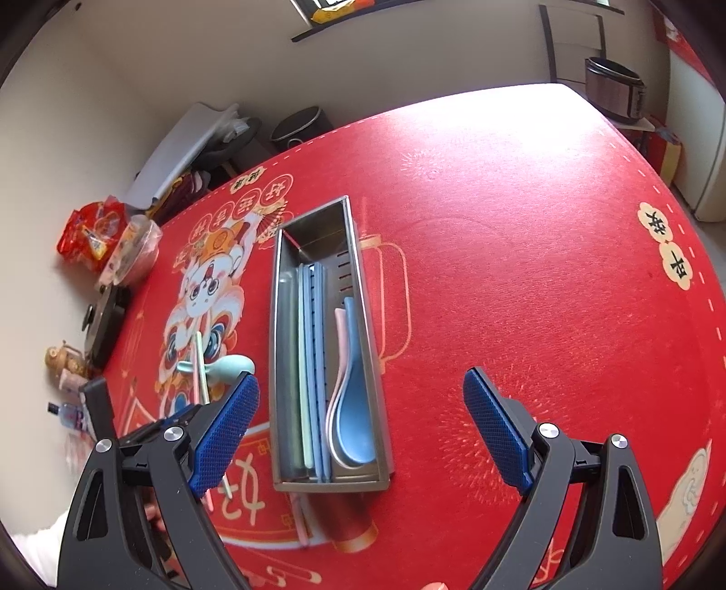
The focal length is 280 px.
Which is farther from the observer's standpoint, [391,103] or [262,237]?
[391,103]

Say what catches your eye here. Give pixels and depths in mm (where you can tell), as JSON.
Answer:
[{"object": "dark tray", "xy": [107, 322]}, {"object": "rice cooker", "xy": [613, 95]}, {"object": "blue spoon", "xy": [352, 409], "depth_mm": 205}, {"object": "box", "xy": [279, 363], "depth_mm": 241}]

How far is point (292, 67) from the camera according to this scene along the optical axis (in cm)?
83.0

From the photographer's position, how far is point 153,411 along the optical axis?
0.346m

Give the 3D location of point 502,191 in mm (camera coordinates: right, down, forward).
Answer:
(161, -123, 265)

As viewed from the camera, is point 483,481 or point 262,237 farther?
point 262,237

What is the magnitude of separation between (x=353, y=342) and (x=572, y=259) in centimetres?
21.7

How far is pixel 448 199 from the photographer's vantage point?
11.39 inches

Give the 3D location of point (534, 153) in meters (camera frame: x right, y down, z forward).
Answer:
(0.225, -0.189, 0.269)

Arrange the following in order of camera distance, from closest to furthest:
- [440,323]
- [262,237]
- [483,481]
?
[483,481]
[440,323]
[262,237]

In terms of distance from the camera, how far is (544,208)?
235mm

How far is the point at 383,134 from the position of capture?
0.406 m

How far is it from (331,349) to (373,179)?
237mm

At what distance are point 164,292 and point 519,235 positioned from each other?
2.020 ft

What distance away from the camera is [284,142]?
3.117ft

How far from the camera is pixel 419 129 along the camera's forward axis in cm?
37.5

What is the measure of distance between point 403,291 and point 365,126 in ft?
1.173

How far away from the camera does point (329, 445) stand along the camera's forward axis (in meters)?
0.188
